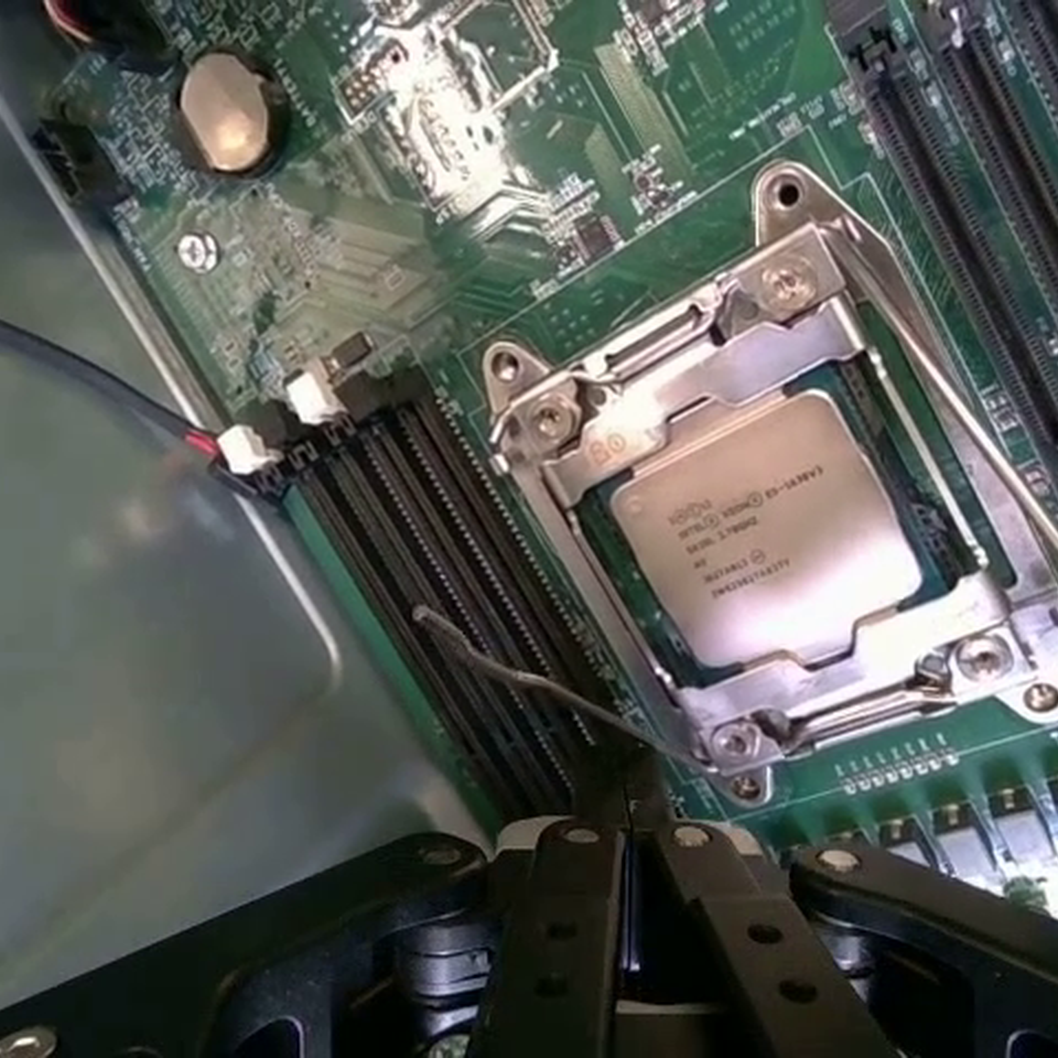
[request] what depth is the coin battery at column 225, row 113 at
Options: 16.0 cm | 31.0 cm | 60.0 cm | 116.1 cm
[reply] 16.0 cm
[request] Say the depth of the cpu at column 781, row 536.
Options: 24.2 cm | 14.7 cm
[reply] 14.7 cm
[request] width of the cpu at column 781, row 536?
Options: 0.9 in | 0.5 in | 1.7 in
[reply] 1.7 in
